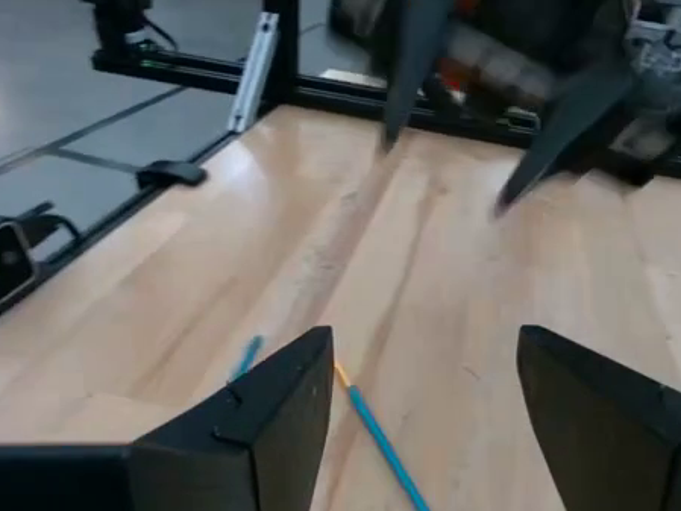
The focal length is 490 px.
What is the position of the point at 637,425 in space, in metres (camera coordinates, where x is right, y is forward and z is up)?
(0.039, 0.061, -0.023)

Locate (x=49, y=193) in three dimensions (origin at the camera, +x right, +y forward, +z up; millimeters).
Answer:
(-1196, 2111, 256)

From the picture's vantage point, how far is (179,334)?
0.311 metres

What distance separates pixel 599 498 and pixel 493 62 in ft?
0.640

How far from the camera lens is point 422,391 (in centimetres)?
28.1

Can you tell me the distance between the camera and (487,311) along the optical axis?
1.124 ft

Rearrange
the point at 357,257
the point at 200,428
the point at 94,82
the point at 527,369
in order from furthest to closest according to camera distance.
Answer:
the point at 94,82, the point at 357,257, the point at 527,369, the point at 200,428

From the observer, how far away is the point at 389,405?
274 mm

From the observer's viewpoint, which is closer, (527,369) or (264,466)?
(264,466)

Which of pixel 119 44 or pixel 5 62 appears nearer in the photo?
pixel 119 44

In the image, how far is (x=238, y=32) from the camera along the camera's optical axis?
3715mm

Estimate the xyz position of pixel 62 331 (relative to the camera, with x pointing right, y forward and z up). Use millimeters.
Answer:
(-168, 310, -46)

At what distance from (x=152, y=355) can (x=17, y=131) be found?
2835 millimetres

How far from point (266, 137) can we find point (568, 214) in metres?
0.338

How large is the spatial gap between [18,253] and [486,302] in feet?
1.025

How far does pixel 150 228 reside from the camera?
0.407 meters

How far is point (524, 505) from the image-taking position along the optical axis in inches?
8.95

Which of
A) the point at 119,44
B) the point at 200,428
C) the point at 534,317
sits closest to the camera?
the point at 200,428

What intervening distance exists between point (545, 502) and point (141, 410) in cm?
21.1

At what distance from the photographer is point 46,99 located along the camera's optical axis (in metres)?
2.952

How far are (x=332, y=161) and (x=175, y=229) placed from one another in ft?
0.630

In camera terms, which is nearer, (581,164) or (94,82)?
(581,164)

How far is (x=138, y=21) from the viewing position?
2.281ft
